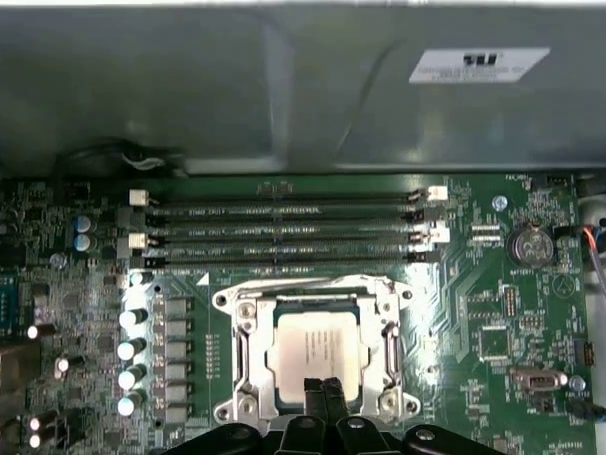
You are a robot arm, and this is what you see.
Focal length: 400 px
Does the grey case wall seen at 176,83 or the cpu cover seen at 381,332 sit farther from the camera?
The cpu cover is further away.
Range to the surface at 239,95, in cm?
About 12.1 centimeters from the camera.
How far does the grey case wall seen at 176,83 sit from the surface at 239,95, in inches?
Estimated: 0.7 inches.
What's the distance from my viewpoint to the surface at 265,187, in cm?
About 20.5 centimeters.
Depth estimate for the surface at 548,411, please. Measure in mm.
Around 196 millimeters.
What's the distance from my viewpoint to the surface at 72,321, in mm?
It's 192 millimeters away.
